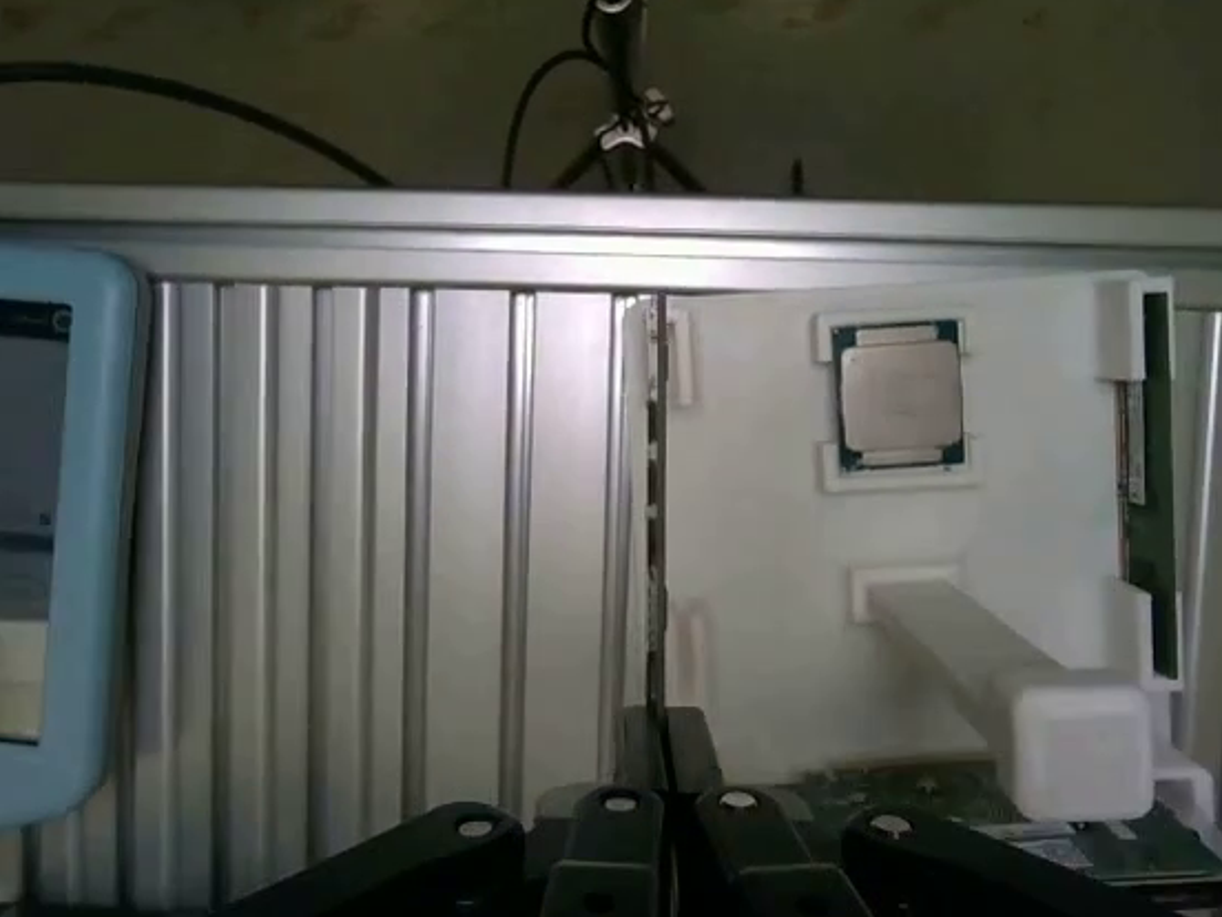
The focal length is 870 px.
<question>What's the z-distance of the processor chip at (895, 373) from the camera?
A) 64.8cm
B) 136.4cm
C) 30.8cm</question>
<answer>C)</answer>
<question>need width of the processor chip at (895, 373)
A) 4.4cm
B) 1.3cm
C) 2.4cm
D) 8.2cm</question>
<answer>A)</answer>
